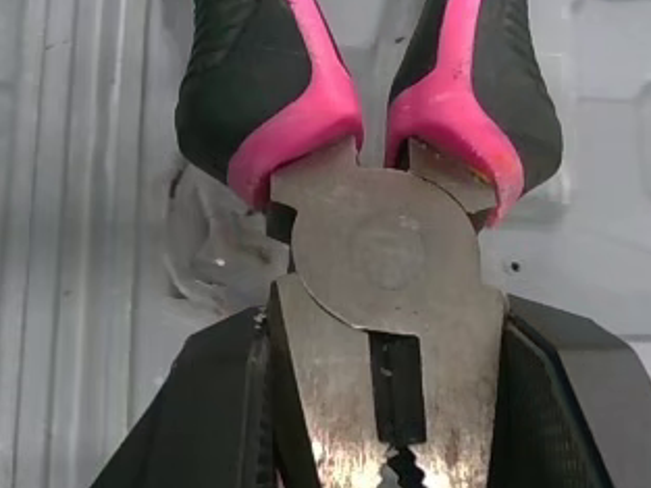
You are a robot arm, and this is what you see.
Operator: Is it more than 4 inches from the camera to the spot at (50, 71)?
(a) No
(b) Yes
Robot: (b)
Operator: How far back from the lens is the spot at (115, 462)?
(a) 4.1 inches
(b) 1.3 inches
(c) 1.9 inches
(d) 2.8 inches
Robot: (d)
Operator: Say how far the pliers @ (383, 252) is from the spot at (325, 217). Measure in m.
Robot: 0.008 metres
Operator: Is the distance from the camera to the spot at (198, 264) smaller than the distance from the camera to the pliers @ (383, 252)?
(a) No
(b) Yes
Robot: (a)
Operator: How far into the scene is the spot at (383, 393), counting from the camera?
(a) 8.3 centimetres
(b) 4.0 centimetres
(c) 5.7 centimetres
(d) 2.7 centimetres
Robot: (a)
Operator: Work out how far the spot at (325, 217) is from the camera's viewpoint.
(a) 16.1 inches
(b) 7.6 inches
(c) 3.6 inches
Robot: (c)
